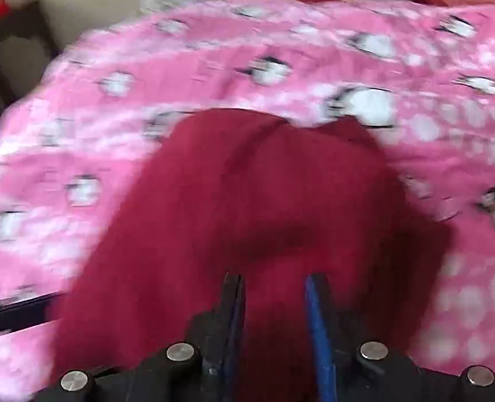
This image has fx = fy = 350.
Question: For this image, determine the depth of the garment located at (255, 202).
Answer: Roughly 6.6in.

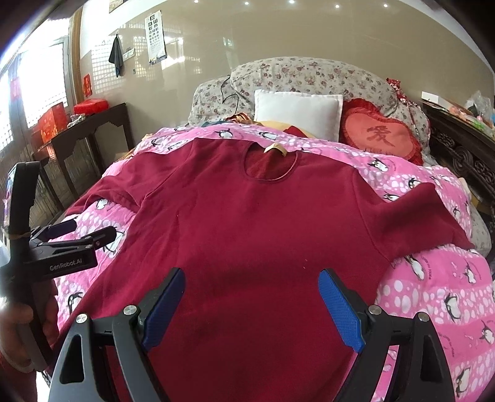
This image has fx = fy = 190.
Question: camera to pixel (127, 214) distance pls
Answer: Roughly 12.0in.

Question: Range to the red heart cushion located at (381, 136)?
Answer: Roughly 23.5in.

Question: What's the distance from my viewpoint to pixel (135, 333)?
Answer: Roughly 2.2in.

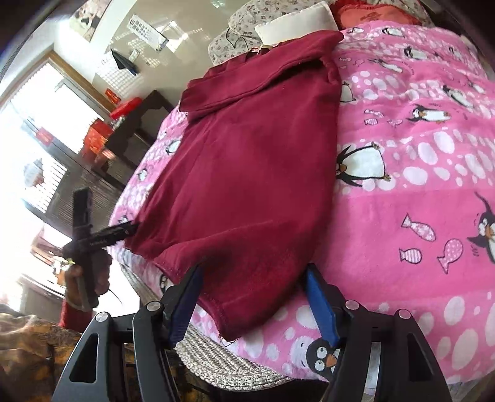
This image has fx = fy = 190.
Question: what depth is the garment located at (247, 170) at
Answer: Roughly 7.8in.

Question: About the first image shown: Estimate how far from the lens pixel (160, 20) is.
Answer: Roughly 18.4in.

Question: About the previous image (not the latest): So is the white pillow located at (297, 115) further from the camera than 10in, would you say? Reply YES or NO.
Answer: YES.

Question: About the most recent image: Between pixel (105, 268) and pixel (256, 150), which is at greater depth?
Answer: Pixel (105, 268).

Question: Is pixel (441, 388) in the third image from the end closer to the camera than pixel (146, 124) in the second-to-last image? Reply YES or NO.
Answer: YES.

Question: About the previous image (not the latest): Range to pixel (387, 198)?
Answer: Roughly 10.6in.

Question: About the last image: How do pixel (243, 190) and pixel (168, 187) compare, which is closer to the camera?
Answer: Pixel (243, 190).

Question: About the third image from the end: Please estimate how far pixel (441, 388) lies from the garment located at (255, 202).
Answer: Roughly 4.7in.

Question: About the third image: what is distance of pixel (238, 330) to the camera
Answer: Roughly 4.2in.

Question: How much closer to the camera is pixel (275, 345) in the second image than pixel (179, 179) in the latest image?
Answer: 5.4in.

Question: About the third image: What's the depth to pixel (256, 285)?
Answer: Roughly 4.5in.

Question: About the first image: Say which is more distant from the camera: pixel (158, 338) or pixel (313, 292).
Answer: Pixel (158, 338).

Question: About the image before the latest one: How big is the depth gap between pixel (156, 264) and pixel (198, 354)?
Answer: Roughly 3.2in.

